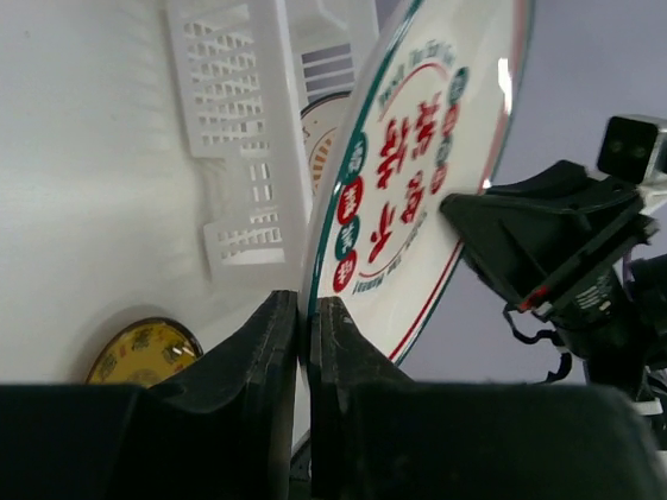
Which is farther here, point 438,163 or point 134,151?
point 134,151

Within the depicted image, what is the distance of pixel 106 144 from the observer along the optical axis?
376mm

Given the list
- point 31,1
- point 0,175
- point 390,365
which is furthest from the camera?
point 31,1

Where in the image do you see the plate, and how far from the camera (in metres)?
[422, 159], 0.206 metres

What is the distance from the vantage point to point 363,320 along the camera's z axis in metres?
0.203

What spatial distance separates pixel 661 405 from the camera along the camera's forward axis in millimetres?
331

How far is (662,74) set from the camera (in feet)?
2.074

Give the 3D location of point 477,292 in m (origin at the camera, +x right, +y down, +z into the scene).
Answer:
(0.234, 0.070, 0.762)

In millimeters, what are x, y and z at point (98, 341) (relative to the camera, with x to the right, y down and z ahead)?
(-184, 71, 356)

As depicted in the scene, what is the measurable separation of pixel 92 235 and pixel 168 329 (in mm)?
109

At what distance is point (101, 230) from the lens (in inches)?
14.39

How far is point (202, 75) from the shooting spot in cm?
44.4

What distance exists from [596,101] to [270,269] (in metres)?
0.539

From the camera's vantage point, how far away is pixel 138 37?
415mm

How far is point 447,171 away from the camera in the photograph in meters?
0.238

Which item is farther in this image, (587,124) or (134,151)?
(587,124)

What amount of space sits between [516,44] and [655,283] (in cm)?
19.8

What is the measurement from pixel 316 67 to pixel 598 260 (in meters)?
0.501
